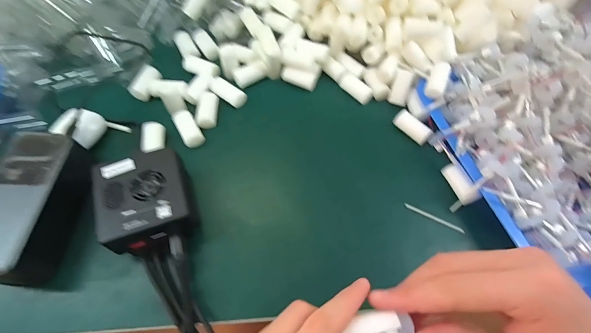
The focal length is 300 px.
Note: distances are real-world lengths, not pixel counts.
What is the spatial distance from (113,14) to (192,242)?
32.7cm

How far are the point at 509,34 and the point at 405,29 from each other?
0.396 ft

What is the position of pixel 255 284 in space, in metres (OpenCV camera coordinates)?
(-0.046, 0.135, 0.346)

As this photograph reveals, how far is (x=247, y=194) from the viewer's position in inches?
14.84

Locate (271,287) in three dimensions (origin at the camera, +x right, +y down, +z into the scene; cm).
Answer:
(-2.8, 14.1, 35.2)

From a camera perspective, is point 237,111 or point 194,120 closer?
point 194,120

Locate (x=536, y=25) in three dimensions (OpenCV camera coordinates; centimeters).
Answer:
(27.1, -15.9, 33.9)

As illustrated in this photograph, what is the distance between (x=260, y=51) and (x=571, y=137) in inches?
14.01

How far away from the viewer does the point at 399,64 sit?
1.215 ft

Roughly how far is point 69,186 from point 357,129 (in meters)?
0.316

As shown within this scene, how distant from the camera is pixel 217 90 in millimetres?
369

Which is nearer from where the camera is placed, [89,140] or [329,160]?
[89,140]

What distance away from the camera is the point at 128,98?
0.370 meters

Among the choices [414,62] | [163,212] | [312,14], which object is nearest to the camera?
[163,212]

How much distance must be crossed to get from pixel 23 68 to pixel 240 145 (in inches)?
10.80

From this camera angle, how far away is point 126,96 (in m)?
0.371

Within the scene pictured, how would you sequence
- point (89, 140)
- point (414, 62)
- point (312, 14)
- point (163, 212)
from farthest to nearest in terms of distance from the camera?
point (312, 14), point (414, 62), point (89, 140), point (163, 212)

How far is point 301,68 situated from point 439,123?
0.574 ft

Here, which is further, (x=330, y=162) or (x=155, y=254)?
(x=330, y=162)

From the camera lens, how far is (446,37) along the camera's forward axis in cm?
35.7

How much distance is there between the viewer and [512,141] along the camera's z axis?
29.7 cm

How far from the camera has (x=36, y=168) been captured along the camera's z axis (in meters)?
0.271

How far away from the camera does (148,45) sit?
1.338 ft
